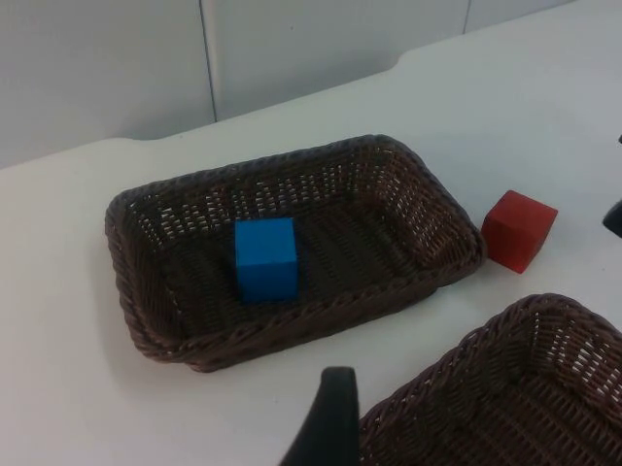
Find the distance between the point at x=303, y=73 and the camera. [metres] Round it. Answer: I'd estimate 0.79 m.
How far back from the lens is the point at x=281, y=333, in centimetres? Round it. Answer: Depth: 45 cm.
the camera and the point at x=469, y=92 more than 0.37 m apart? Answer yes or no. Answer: yes
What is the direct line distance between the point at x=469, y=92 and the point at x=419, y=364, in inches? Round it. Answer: Roughly 17 in.
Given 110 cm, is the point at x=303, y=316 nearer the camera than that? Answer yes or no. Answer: yes
